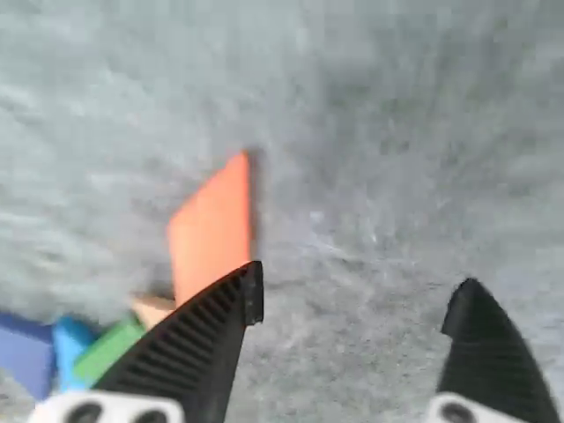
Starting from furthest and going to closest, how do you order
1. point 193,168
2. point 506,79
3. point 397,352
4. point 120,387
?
1. point 397,352
2. point 193,168
3. point 506,79
4. point 120,387

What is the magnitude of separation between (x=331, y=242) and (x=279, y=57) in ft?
0.227

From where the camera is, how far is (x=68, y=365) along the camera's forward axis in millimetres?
181

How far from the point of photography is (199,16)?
0.117 meters

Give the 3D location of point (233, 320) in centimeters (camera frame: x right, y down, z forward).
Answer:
(-1.2, 3.0, 10.5)

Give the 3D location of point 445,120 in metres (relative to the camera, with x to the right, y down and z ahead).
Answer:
(0.053, -0.027, 0.126)

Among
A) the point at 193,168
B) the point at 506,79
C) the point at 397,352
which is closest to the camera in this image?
the point at 506,79

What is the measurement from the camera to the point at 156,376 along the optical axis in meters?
0.083

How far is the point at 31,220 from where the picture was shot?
0.156 meters

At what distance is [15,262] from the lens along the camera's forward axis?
167mm

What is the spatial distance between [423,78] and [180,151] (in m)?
0.082

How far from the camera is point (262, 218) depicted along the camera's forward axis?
0.488 feet

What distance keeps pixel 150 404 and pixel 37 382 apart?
0.152m

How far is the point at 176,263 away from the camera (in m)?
0.159

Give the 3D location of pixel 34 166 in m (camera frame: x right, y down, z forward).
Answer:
(-0.087, -0.014, 0.145)

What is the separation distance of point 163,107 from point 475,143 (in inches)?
3.99

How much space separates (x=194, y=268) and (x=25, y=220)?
6.8cm

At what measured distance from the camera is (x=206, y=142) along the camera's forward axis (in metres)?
0.136

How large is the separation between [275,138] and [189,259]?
6.0 centimetres

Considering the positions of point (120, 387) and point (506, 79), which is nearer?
point (120, 387)

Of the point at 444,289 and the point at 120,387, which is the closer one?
the point at 120,387

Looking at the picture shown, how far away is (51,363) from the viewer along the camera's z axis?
7.16 inches

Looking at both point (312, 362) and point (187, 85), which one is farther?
point (312, 362)
